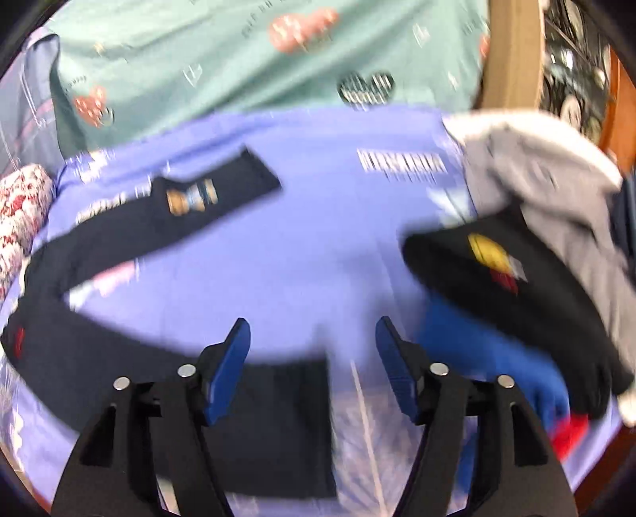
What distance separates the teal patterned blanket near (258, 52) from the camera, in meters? Depth: 0.387 m.
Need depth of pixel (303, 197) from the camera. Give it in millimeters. About 341 mm.
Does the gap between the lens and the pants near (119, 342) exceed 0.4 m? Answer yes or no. no
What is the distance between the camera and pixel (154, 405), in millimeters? Its depth is about 58 mm.
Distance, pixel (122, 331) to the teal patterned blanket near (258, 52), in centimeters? About 58.1 cm.
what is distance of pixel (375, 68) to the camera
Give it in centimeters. 46.2 cm or so.
